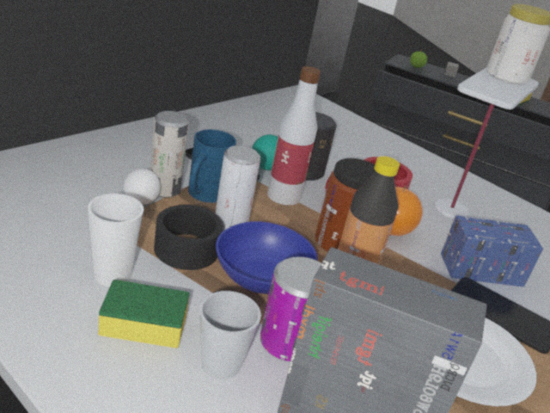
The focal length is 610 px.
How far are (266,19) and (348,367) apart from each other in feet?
3.091

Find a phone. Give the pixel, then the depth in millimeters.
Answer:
[511, 316], 886 millimeters

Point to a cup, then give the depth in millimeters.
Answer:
[113, 236], 750 millimeters

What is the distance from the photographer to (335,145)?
50.70 inches

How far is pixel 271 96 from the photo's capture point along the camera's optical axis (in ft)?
4.770

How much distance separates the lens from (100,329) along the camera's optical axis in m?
0.719

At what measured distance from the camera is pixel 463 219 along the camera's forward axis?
95.9 centimetres

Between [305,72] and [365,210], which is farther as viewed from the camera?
[305,72]

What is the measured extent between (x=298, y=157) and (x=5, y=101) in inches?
19.16

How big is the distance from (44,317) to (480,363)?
55.2 centimetres

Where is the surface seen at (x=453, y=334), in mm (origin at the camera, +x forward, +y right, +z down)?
(547, 159, 114)

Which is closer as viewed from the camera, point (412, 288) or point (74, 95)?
point (412, 288)

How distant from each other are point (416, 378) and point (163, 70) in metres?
0.838

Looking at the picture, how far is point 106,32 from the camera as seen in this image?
1.073 m

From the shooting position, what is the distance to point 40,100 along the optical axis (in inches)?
41.11

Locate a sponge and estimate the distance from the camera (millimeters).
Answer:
(143, 313), 717 millimeters

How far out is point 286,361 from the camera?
74.6 centimetres

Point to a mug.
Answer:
(208,163)

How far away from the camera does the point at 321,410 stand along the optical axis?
2.129 ft

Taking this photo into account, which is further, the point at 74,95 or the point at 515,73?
the point at 74,95

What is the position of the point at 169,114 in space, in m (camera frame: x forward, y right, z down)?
(0.959, -0.164, -0.144)
